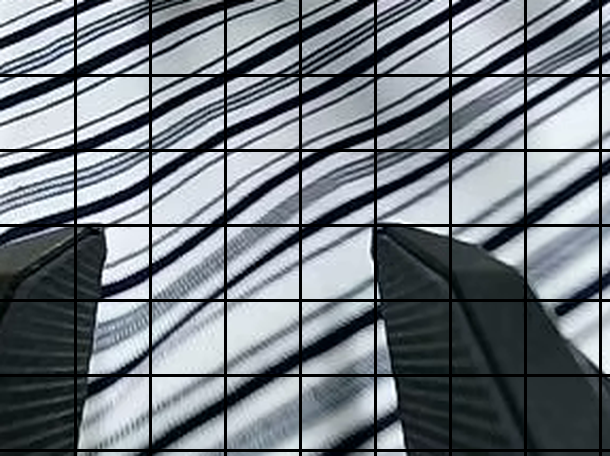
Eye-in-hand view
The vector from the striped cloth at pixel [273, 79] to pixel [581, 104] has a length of 7.3 cm.
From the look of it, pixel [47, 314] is 7.6 cm from the camera.
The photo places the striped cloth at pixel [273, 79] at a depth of 16.8 cm.
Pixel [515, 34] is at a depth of 16.3 cm.
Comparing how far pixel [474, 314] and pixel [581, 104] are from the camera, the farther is pixel [581, 104].
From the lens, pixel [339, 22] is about 17.6 cm away.
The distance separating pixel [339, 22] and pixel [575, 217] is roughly 8.2 cm.
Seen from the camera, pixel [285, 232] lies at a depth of 14.3 cm.
